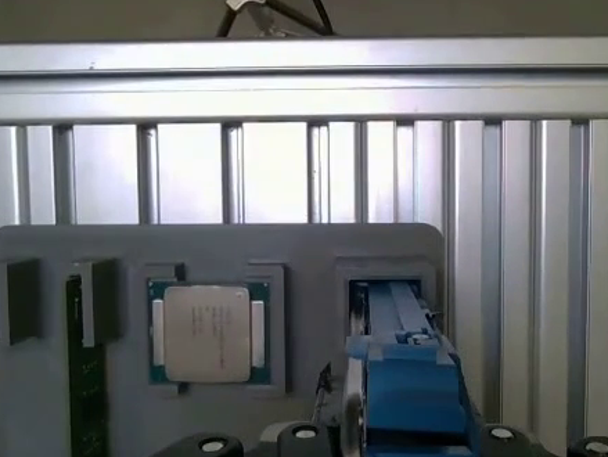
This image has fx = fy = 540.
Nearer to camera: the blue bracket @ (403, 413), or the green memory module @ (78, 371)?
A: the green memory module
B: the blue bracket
B

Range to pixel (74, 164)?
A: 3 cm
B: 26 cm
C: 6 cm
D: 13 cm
B

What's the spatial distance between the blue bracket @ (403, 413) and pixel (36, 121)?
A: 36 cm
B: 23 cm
B

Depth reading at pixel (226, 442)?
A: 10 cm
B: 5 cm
A

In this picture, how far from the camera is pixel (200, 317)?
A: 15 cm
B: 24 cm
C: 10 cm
B

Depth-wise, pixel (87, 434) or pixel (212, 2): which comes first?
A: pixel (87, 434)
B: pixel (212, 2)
A

